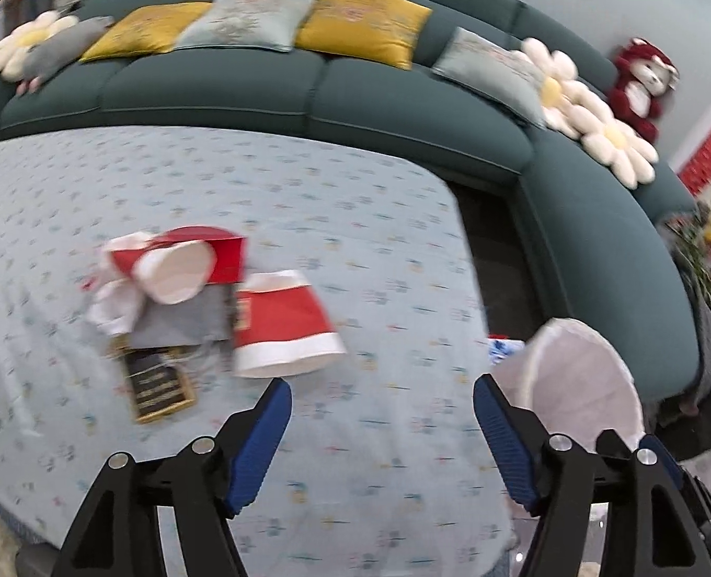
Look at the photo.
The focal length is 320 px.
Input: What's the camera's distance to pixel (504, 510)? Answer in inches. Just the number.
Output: 8.9
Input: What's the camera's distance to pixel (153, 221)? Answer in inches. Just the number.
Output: 12.7
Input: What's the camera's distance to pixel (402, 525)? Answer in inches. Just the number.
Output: 8.3
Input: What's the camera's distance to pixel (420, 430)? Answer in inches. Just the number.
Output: 10.4
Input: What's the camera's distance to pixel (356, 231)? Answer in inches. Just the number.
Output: 14.9
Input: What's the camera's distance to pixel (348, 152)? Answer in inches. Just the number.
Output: 18.6
